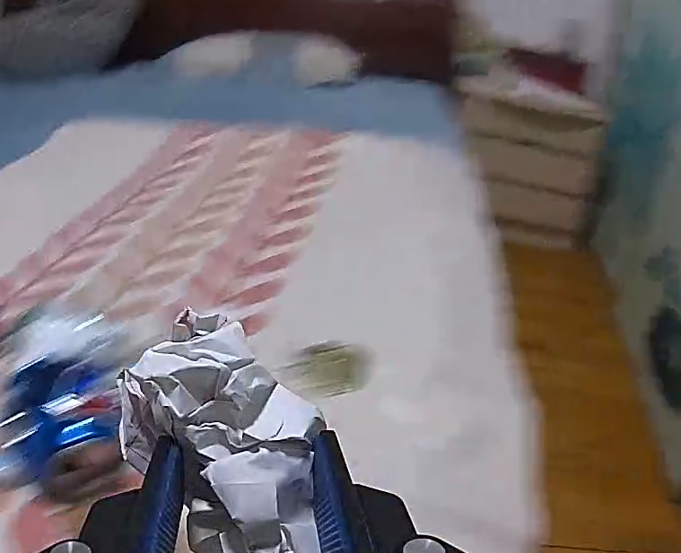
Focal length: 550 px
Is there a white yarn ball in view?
nope

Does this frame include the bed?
yep

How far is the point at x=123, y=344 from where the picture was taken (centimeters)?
47.4

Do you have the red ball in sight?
nope

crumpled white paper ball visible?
yep

